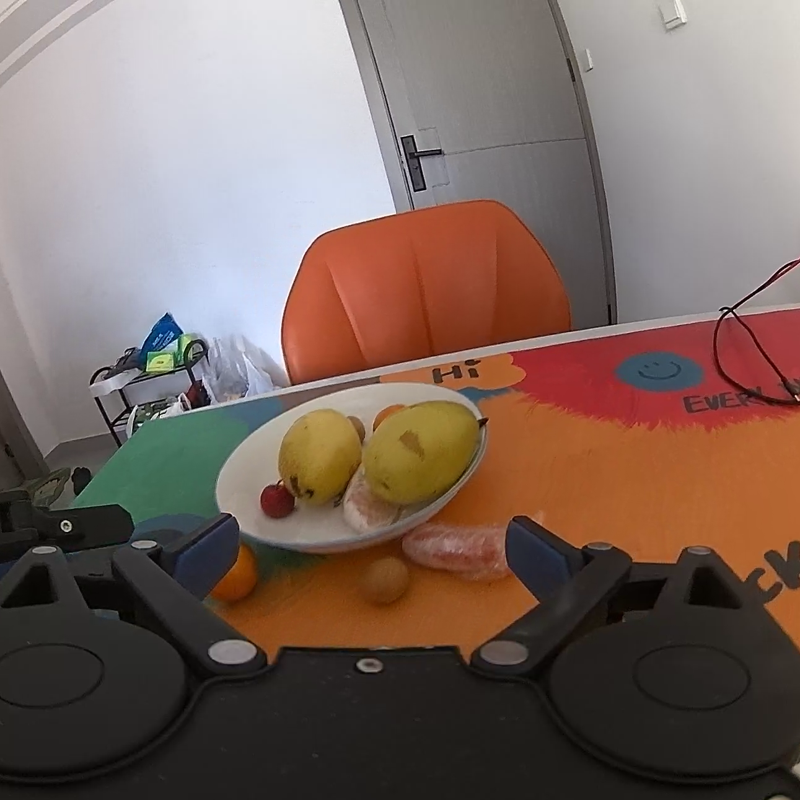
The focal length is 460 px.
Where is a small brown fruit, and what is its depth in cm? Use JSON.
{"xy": [385, 579], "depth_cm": 24.0}
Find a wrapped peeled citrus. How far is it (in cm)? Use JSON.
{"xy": [455, 551], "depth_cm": 24.1}
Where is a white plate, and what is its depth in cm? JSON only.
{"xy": [257, 489], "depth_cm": 34.9}
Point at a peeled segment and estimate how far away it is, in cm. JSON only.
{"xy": [369, 510], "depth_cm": 28.6}
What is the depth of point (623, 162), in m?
1.307
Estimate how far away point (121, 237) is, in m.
1.851
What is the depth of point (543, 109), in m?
1.464
